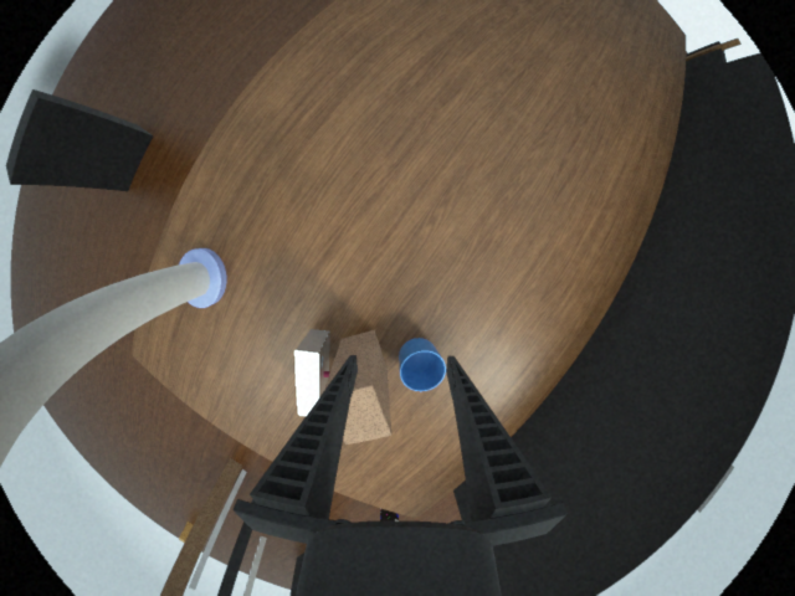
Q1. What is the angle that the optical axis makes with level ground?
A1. about 77°

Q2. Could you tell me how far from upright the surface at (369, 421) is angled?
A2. about 90°

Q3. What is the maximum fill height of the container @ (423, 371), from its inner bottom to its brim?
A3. about 5 cm

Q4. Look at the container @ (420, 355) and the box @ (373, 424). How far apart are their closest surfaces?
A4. about 2 cm

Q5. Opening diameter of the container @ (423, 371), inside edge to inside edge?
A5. about 6 cm

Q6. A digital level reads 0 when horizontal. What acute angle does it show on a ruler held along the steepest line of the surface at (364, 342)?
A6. about 90°

